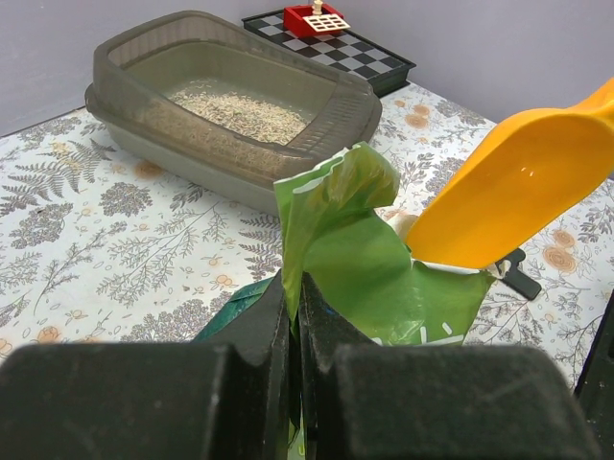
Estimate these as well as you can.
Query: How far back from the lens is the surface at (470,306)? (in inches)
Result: 7.7 inches.
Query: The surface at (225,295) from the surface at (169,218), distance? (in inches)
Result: 5.0 inches.
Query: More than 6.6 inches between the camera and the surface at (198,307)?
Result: Yep.
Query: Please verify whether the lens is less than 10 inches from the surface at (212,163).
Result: Nope.
